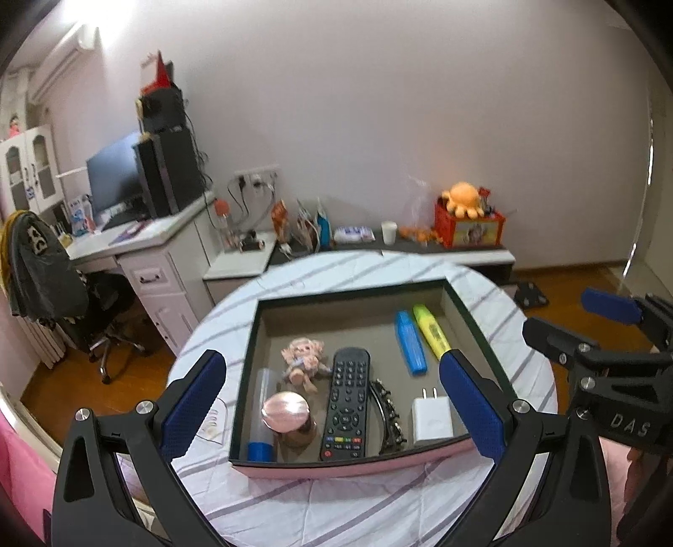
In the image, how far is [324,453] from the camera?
21.4 cm

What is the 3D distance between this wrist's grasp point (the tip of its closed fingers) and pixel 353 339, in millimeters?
232

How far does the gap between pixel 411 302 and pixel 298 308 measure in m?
0.168

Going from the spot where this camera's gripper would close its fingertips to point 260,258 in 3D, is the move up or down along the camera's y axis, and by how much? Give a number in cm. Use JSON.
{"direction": "up", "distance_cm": 11.6}

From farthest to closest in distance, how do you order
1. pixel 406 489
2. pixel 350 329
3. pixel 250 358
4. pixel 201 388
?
pixel 350 329, pixel 250 358, pixel 406 489, pixel 201 388

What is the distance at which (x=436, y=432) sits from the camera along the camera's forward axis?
0.675 ft

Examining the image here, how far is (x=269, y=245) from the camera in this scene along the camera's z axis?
4.028ft

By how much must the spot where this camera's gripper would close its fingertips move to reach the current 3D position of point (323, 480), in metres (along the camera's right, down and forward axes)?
(-0.006, 0.167, 0.068)

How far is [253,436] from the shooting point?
225 millimetres

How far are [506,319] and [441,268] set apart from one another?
0.557ft

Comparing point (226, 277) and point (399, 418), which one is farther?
point (226, 277)

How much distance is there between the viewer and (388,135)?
1.069 m

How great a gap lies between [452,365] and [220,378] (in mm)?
100

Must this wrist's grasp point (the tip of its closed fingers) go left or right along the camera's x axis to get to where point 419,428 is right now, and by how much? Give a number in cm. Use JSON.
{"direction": "right", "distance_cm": 8.9}

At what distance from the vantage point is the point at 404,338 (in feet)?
1.082

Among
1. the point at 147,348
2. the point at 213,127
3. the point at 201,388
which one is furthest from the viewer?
the point at 147,348

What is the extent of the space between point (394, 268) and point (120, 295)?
1.448 metres

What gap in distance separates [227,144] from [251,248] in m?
0.544

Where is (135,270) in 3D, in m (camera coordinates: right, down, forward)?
(-0.809, -0.024, 0.854)

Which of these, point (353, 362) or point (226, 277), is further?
point (226, 277)

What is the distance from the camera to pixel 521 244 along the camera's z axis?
1358 mm

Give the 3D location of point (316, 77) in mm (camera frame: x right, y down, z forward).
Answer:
(-62, -900, 921)

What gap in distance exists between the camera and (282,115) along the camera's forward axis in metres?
1.025

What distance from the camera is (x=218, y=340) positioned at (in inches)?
14.62

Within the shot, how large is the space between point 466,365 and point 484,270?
1.198 meters

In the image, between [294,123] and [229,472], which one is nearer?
[229,472]

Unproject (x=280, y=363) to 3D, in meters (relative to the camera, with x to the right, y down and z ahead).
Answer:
(-0.067, 0.116, 0.331)
